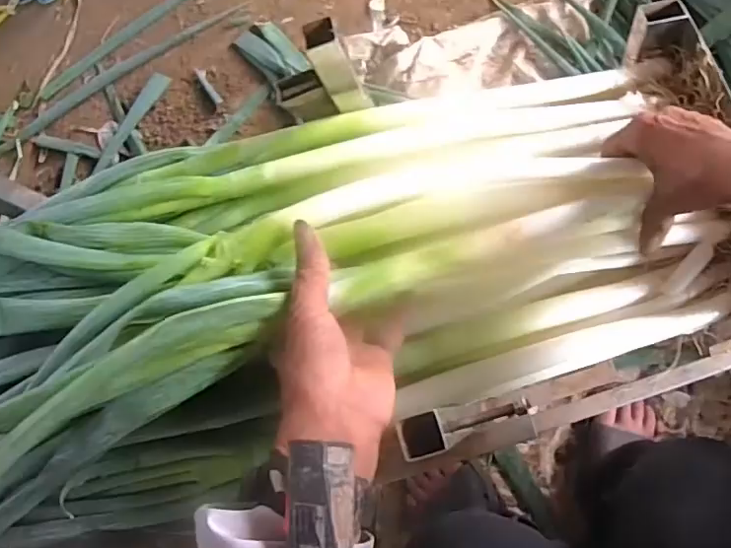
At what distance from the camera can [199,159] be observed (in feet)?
1.658

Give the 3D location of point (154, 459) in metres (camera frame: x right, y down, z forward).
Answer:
(-0.182, 0.146, 0.468)

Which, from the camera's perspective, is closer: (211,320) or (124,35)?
(211,320)

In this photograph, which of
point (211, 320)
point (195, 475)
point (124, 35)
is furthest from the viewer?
point (124, 35)

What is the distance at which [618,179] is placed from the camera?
0.401m

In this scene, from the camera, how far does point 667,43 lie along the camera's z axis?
464mm

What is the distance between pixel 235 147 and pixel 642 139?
1.060 feet

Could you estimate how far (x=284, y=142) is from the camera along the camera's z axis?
501mm

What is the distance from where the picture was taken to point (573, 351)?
46.9cm

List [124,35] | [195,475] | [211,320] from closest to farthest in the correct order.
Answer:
[211,320], [195,475], [124,35]

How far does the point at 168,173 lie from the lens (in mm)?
503

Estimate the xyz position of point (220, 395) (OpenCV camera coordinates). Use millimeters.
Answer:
(-109, 86, 432)

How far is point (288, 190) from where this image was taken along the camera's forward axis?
0.479 meters

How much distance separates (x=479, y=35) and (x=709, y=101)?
0.486 m

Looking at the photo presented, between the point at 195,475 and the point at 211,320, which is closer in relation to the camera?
the point at 211,320

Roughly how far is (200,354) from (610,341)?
316 millimetres

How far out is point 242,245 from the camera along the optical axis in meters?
0.395

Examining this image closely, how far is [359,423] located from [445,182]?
0.553 feet

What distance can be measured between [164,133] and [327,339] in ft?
2.468

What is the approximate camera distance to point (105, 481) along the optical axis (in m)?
0.469

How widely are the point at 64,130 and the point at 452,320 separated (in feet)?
3.036

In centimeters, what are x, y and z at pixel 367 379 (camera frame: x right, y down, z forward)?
(0.0, 6.2, 35.9)
